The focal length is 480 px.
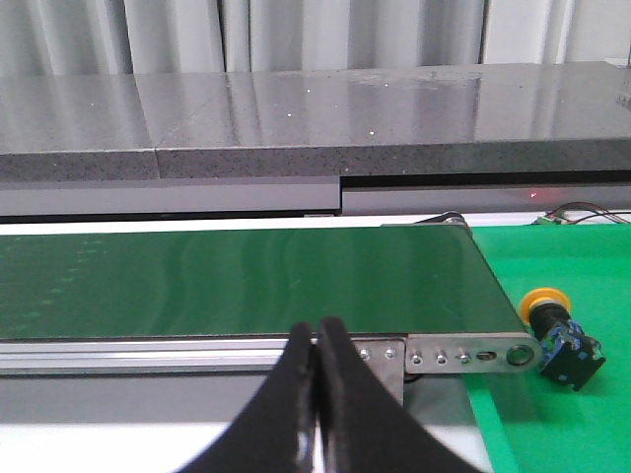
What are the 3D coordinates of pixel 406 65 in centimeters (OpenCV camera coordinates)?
(19.4, -35.8, 107.7)

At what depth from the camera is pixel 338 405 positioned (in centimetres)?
7.8

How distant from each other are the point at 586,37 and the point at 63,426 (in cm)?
117.3

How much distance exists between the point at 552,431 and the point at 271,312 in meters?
0.197

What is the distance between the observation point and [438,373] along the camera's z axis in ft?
1.065

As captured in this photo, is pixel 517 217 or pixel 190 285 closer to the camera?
pixel 190 285

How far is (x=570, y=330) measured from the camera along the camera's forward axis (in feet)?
1.126

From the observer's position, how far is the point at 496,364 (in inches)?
11.85

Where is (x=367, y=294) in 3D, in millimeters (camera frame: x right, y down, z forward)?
(34, 48, 344)

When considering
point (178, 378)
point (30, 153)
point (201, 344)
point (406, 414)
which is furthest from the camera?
point (30, 153)

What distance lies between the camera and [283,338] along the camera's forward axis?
1.010 ft

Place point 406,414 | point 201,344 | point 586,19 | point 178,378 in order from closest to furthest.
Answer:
point 406,414 < point 201,344 < point 178,378 < point 586,19

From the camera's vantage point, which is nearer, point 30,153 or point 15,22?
point 30,153

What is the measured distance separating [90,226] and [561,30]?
998mm

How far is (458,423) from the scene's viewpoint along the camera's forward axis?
12.94 inches

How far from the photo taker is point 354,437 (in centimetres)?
6.9

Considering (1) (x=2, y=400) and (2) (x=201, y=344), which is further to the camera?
(1) (x=2, y=400)

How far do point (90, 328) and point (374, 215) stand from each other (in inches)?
15.26

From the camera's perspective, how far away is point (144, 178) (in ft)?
1.974

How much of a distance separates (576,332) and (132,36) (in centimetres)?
103.0

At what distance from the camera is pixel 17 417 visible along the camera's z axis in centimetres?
35.5

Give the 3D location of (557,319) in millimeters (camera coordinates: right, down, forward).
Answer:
(175, 69, 357)

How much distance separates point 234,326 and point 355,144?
32.4 cm
